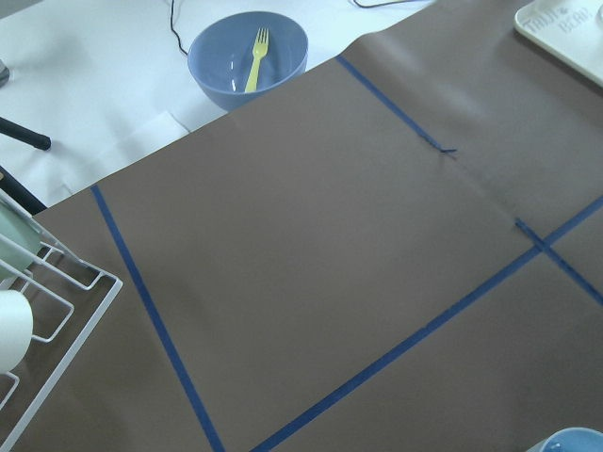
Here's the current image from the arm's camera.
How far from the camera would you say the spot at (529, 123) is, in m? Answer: ~0.575m.
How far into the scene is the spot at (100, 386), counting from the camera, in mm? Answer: ~452mm.
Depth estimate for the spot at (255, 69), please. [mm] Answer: ~750mm.
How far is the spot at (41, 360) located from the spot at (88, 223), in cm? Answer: ~17.0cm.
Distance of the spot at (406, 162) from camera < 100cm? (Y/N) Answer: Y.
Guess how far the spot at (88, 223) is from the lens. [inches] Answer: ~21.7in.
